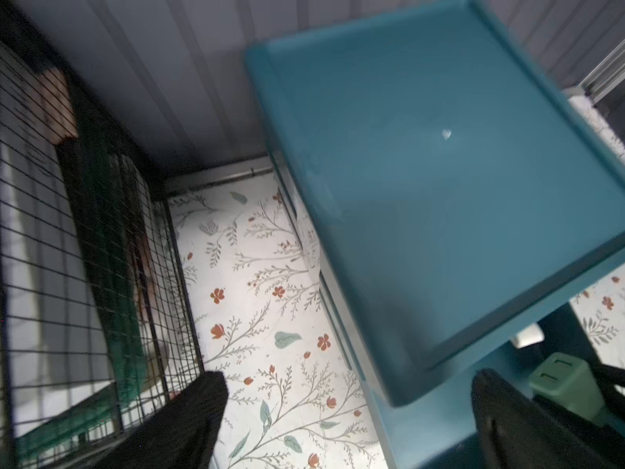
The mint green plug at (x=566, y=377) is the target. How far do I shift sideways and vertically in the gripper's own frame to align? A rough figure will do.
It's 6 inches to the right and 3 inches down in the gripper's frame.

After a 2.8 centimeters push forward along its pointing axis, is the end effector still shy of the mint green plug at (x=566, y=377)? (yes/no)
Yes.

